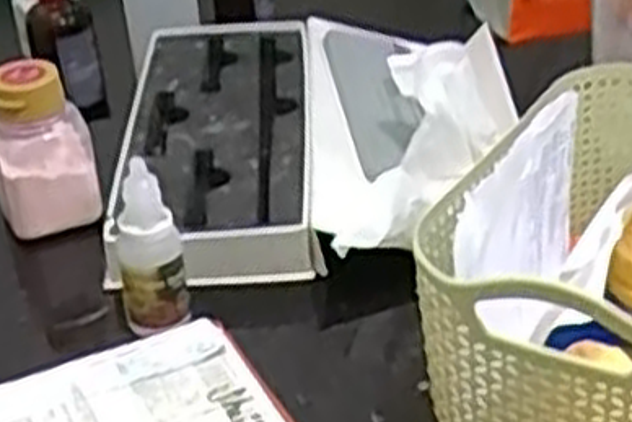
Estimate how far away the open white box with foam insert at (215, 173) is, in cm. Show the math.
Opposite edges: (213, 24), (213, 286)
Physical span ~ 12.6 cm
Span in pixels = 286 - 24 = 262 px
Focal length ~ 1180 px
Depth = focal length * physical span / span in pixels = 1180 * 12.6 / 262 = 56.7 cm
